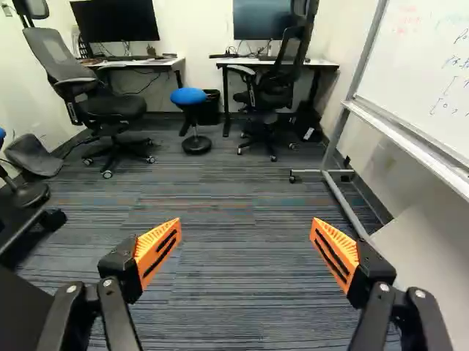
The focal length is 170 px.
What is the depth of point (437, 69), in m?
0.608
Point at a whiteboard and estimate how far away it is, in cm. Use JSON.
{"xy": [415, 76], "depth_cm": 69.2}
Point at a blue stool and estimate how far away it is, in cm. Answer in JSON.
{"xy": [187, 99], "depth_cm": 151.2}
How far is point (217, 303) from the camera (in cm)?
86.4
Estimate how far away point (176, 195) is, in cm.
142.2
